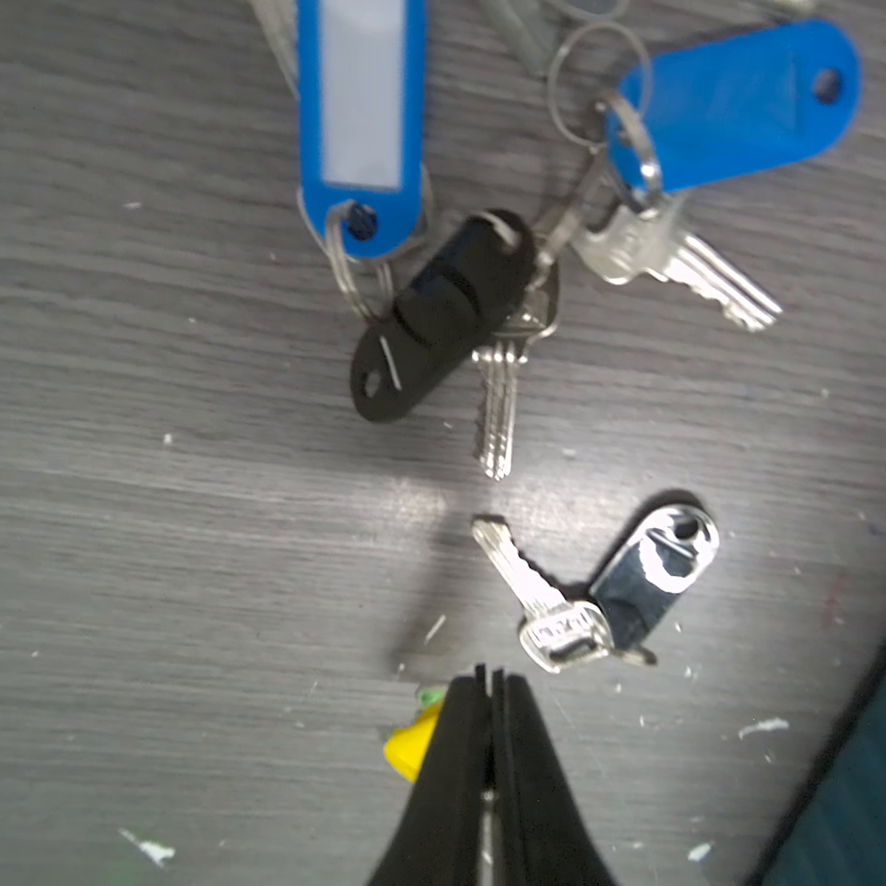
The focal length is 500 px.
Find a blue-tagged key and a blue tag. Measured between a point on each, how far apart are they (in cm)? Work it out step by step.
Blue-tagged key: pixel (360, 38), depth ≈ 8.5 cm
Blue tag: pixel (754, 100), depth ≈ 9.2 cm
Offset across the image ≈ 7.2 cm
Depth offset = 9.2 - 8.5 = 0.7 cm
Total distance = √(offset across the image² + depth offset²) = √(7.2² + 0.7²) = 7.2 cm
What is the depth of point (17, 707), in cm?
14.0
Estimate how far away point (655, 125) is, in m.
0.092
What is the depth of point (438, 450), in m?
0.119
